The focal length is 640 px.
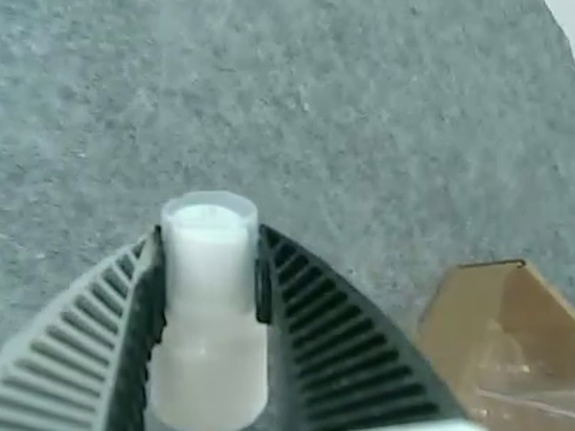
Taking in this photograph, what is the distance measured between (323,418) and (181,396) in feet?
0.19

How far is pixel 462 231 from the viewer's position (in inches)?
14.61

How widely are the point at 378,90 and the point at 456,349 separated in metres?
0.14

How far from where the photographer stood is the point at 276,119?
1.050 ft

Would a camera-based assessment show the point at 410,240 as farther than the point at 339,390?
Yes

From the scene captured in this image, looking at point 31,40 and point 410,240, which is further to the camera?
point 410,240

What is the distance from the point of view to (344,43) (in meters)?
0.35

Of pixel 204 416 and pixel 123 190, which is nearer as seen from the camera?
pixel 204 416

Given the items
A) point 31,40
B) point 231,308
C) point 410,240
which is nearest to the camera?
point 231,308

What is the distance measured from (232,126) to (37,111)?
0.296 ft

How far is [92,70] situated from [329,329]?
0.697 feet

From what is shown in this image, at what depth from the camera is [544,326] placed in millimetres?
376

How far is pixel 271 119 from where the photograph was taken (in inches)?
12.53

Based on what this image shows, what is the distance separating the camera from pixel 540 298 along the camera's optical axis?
1.198 feet

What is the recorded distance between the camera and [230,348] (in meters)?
0.14

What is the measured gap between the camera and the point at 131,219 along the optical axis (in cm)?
27.6

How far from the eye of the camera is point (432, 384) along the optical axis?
9.3 centimetres

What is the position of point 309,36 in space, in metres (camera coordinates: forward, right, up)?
(0.342, 0.012, 0.097)

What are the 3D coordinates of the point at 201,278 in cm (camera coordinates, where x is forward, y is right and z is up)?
(12.9, -1.7, -1.3)

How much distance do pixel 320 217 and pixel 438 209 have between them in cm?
7.9

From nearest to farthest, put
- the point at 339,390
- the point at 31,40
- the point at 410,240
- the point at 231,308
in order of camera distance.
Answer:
1. the point at 339,390
2. the point at 231,308
3. the point at 31,40
4. the point at 410,240

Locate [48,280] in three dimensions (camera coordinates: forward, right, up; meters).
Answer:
(0.257, -0.097, -0.026)

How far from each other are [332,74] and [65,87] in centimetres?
14.4
